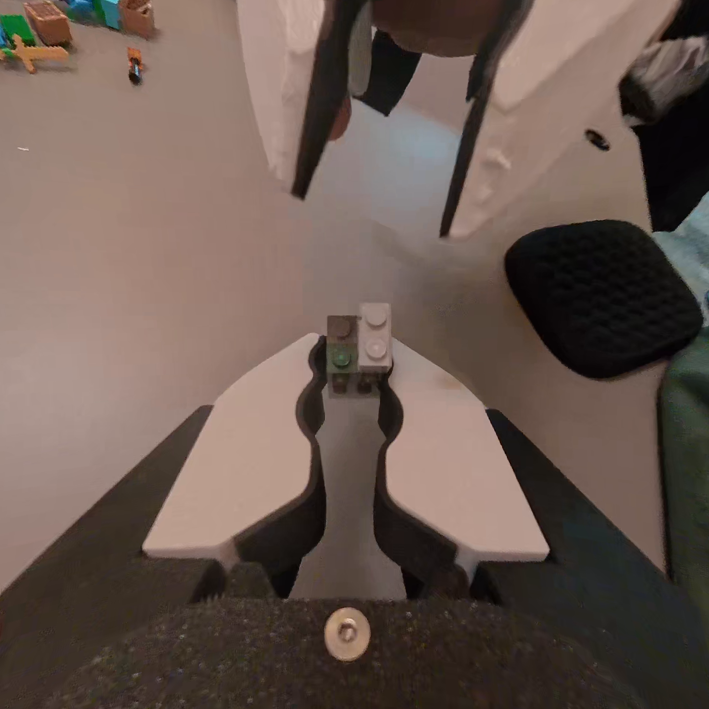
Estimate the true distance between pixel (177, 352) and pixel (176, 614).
I get 0.158m.
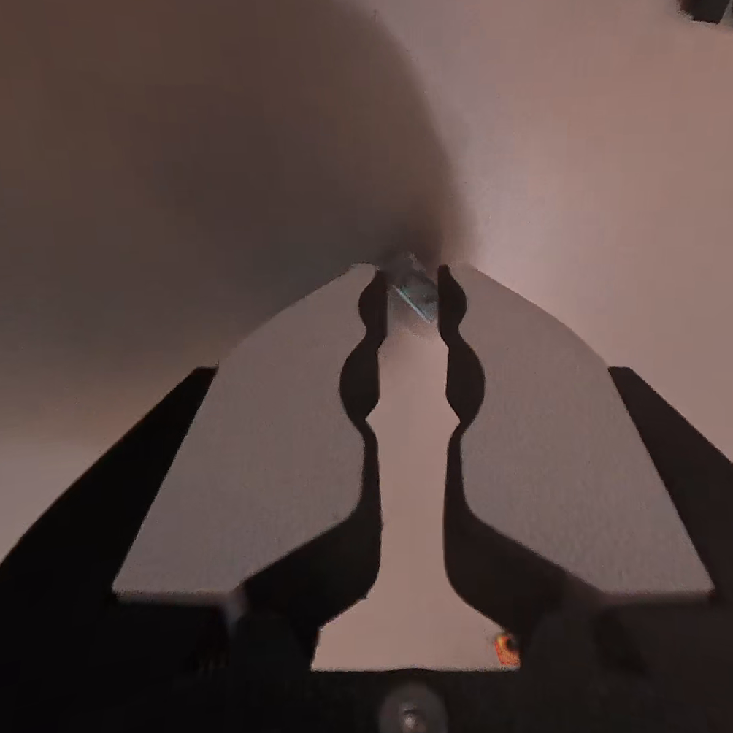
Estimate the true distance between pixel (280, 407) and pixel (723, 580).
I get 0.060m.
